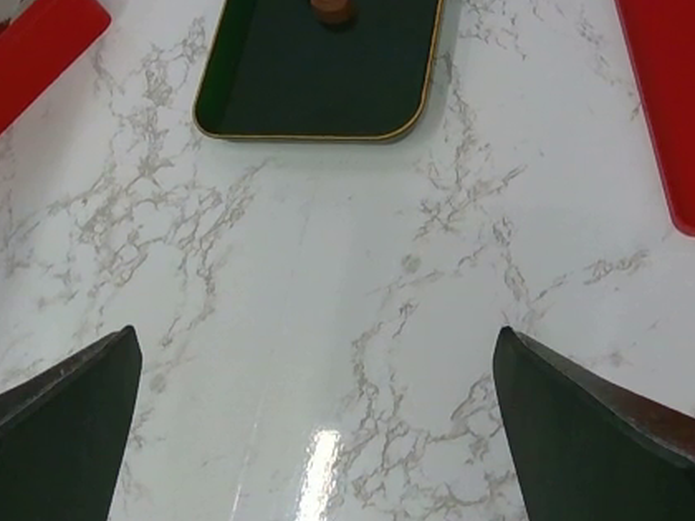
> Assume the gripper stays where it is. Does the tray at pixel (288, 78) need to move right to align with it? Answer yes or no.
Yes.
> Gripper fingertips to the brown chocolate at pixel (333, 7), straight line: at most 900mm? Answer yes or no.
Yes.
